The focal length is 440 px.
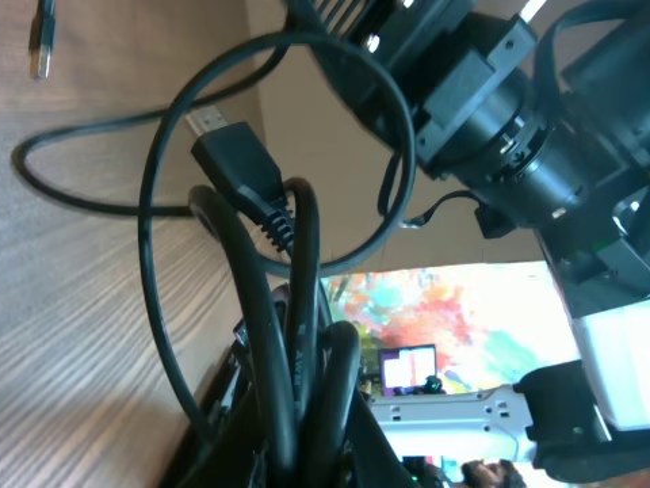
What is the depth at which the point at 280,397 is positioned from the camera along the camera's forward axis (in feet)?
0.24

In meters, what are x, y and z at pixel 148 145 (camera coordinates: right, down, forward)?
(-0.179, -0.099, 0.436)

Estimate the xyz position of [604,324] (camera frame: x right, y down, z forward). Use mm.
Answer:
(187, 54, 299)

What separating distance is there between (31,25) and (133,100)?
126 millimetres

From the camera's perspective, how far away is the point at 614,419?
37.5cm

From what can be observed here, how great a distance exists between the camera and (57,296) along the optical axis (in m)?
0.30

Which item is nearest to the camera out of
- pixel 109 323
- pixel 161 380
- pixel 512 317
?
pixel 109 323

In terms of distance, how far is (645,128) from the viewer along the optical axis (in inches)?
8.24

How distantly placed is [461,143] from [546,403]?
0.34m

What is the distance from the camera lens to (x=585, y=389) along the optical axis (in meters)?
0.42

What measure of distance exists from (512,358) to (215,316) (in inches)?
84.26

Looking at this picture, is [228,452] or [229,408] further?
[229,408]

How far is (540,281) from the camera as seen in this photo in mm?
2213

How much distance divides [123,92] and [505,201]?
0.35 metres

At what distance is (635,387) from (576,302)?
0.420 ft

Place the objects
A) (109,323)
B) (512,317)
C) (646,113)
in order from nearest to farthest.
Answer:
1. (646,113)
2. (109,323)
3. (512,317)

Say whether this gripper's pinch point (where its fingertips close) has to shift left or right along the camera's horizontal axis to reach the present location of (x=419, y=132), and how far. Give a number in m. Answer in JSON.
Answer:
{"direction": "right", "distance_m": 0.043}

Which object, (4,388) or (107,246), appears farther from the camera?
(107,246)

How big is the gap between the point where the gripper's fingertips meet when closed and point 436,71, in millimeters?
147

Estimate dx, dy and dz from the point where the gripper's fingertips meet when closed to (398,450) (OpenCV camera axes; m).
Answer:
(0.080, 0.176, 0.353)

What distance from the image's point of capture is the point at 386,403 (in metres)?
0.47

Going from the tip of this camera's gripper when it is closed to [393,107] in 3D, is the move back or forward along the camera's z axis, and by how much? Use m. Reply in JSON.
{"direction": "forward", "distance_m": 0.083}

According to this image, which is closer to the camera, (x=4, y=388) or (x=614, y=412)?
(x=4, y=388)

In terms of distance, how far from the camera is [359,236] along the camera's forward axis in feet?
3.15

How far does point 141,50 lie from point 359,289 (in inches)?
80.72

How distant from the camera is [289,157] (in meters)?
0.94

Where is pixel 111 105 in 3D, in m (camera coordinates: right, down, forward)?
(-0.188, -0.122, 0.377)
